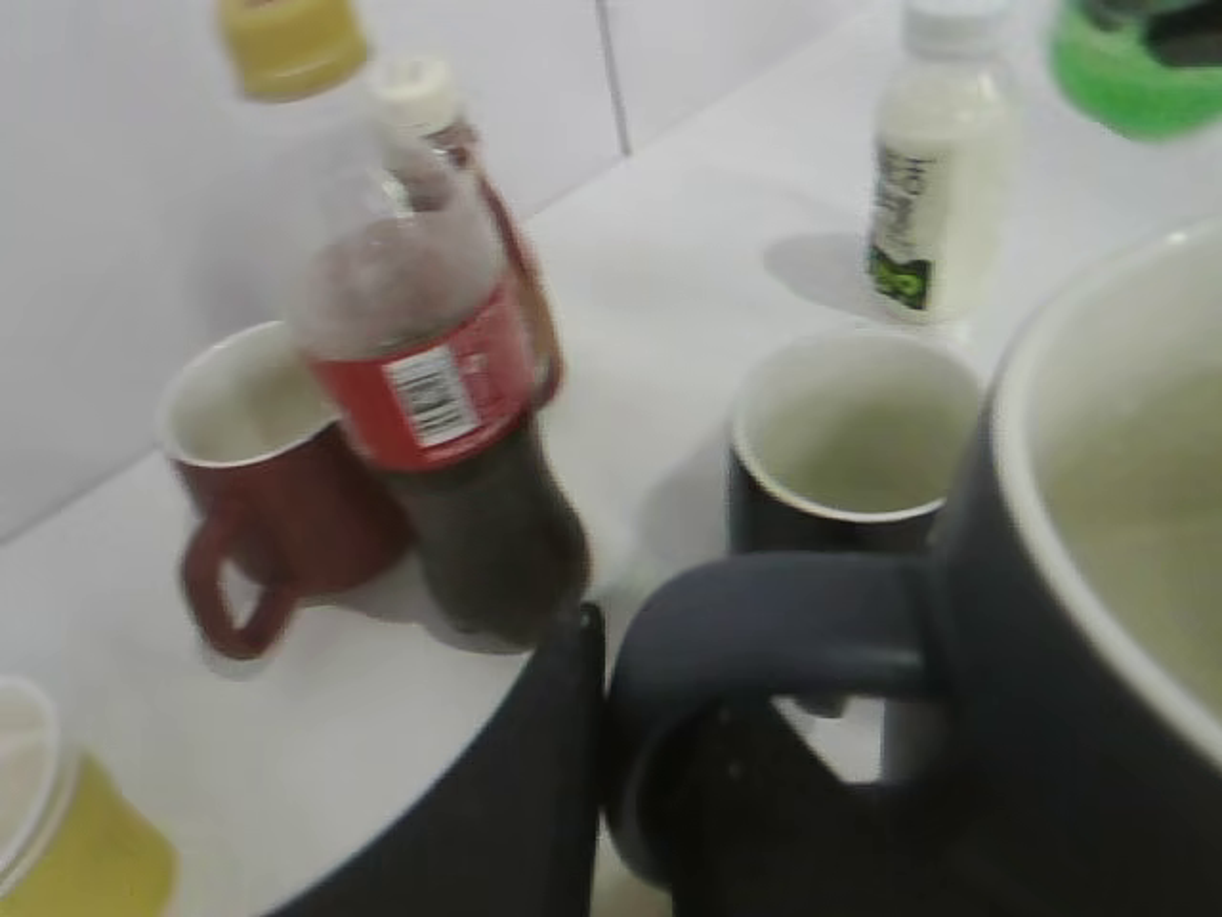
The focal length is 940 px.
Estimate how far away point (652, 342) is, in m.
0.463
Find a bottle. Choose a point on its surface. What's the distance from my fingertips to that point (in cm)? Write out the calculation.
Where the fingertips would meet: pixel (632, 704), depth ≈ 12.0 cm
Bottle: pixel (948, 113), depth ≈ 38.7 cm
Forward = object depth − fingertip depth = 38.7 − 12.0 = 26.7 cm
Right of the fingertips ≈ 13.5 cm
Down from the fingertips ≈ -16.3 cm
Total distance = √(forward² + right² + down²) = √(26.7² + 13.5² + (-16.3)²) = 34.1 cm
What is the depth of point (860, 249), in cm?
48.9
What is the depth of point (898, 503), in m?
0.356
